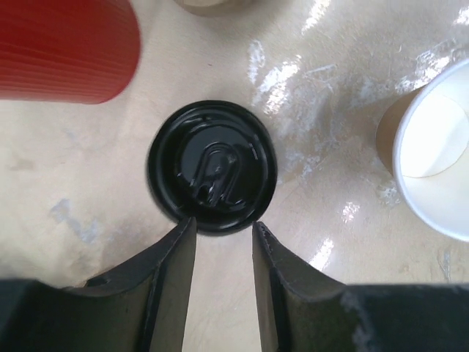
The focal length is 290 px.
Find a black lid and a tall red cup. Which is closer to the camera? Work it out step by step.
Black lid: at (212, 170), depth ≈ 20.5 cm
Tall red cup: at (69, 50), depth ≈ 17.3 cm
Compare the depths: 17.3 < 20.5
Closer to the camera: tall red cup
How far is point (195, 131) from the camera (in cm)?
20.2
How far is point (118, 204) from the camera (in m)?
0.277
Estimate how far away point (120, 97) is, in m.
0.253
